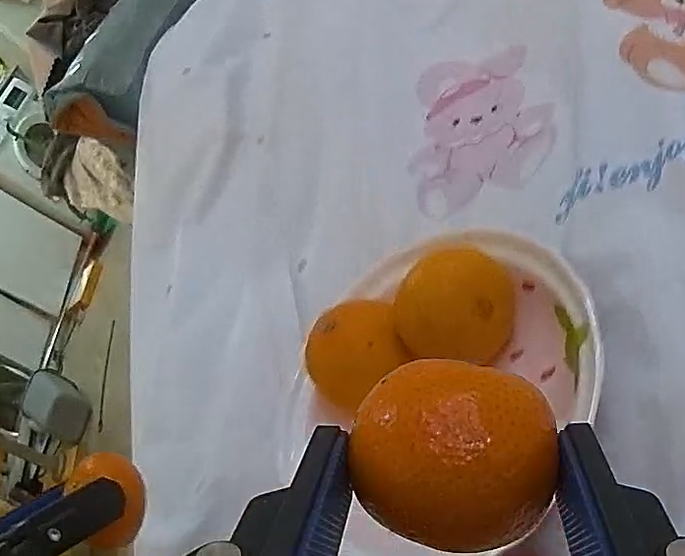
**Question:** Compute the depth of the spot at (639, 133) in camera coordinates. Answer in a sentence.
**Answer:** Seen from the camera, the spot at (639, 133) lies at a depth of 29.2 cm.

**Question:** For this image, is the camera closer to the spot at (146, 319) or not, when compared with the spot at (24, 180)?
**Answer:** Yes

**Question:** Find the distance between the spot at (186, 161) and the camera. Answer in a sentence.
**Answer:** The spot at (186, 161) is at a depth of 58.2 cm.

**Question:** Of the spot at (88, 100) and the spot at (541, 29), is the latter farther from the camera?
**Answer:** No

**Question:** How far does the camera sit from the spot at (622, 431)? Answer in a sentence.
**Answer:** Seen from the camera, the spot at (622, 431) lies at a depth of 23.1 cm.

